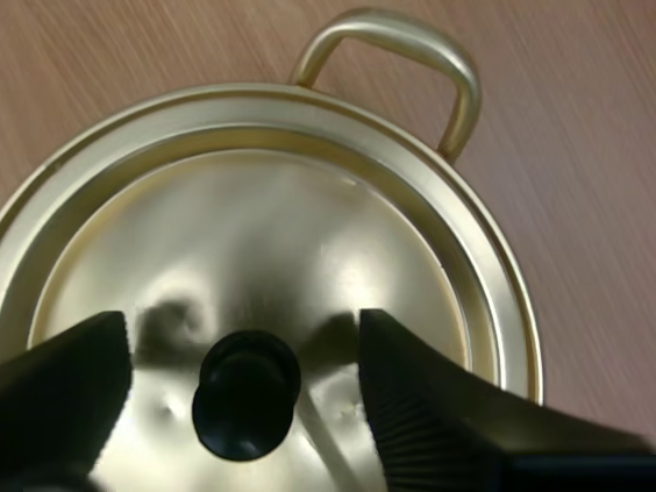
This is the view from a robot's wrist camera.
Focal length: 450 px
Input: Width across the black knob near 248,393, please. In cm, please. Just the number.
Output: 2.4
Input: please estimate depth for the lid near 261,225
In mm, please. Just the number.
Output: 140
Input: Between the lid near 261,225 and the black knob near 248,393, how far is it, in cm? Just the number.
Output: 5.1
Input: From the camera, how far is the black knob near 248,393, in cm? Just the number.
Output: 10.6
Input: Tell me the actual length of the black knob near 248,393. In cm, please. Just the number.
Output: 3.4
